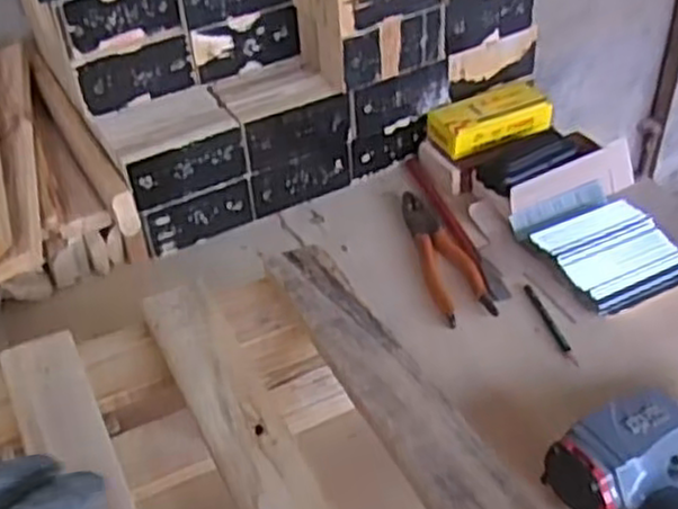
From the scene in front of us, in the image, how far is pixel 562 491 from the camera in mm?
596

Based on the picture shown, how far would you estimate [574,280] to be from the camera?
765 mm

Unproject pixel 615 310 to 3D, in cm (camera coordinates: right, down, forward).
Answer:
(24.9, 5.0, 74.5)

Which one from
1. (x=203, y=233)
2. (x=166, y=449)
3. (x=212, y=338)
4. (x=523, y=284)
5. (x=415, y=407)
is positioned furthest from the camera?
(x=203, y=233)

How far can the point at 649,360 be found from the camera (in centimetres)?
71.6

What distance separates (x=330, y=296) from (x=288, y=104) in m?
0.306

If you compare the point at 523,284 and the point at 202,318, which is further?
the point at 523,284

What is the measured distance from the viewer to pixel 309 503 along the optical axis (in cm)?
46.6

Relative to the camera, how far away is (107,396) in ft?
1.850

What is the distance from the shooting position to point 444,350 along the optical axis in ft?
2.431

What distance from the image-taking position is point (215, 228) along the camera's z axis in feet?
2.865

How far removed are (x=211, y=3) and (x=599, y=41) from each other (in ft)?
2.856

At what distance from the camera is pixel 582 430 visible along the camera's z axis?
59.3 centimetres

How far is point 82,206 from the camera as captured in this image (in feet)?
2.674

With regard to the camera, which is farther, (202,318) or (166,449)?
(166,449)

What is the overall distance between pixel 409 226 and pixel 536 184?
0.441 ft

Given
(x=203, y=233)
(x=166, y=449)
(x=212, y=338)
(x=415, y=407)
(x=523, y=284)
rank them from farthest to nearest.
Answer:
(x=203, y=233) > (x=523, y=284) > (x=166, y=449) > (x=212, y=338) > (x=415, y=407)

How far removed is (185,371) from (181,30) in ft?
1.371

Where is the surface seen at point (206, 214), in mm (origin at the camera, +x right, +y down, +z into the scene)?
(-136, -40, 860)

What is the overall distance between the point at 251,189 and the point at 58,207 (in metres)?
0.192

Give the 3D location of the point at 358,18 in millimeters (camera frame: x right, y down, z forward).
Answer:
(19, -223, 804)

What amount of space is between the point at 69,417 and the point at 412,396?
22.0 centimetres

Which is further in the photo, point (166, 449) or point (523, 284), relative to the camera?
point (523, 284)
